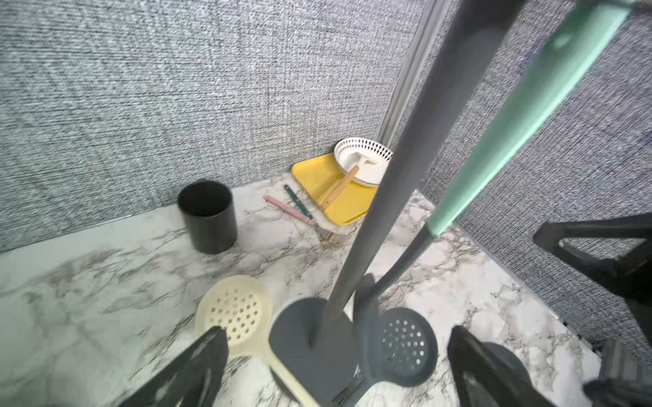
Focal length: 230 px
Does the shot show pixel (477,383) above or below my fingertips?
below
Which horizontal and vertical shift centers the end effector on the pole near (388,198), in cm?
right 3.0 cm / up 3.7 cm
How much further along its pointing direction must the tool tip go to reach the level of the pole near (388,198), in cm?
approx. 4.9 cm
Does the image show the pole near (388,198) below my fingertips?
no
